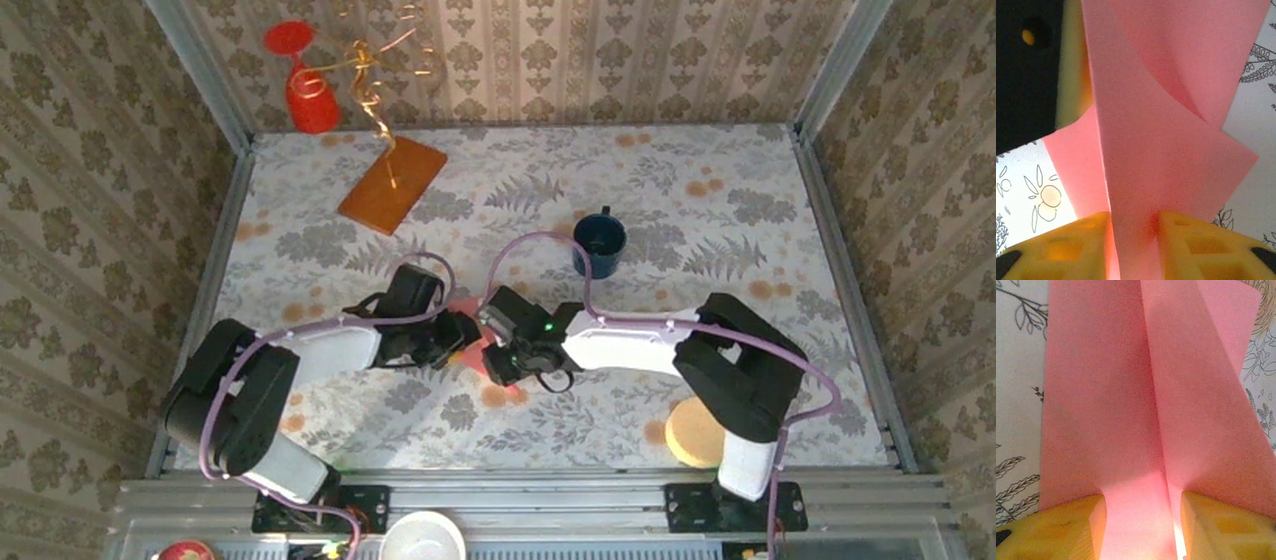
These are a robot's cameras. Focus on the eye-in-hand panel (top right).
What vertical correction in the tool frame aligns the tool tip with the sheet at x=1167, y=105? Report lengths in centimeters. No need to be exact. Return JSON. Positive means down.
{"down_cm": -4}
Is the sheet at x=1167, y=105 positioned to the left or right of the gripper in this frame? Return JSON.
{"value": "right"}
